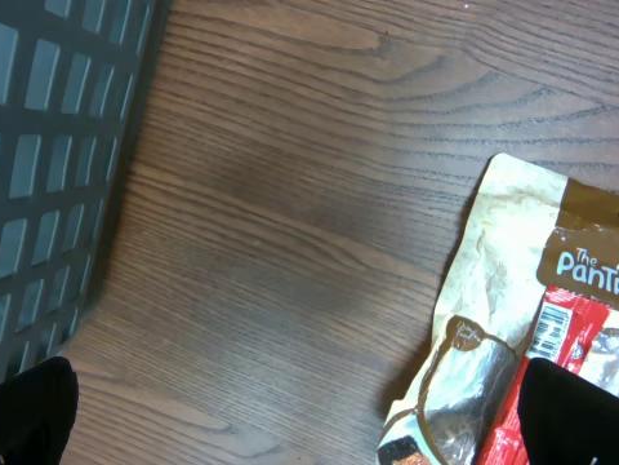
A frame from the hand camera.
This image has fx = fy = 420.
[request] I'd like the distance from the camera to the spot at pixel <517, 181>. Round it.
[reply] 10 inches
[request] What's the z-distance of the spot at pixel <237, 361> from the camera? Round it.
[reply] 12 inches
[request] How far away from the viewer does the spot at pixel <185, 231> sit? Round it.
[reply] 11 inches
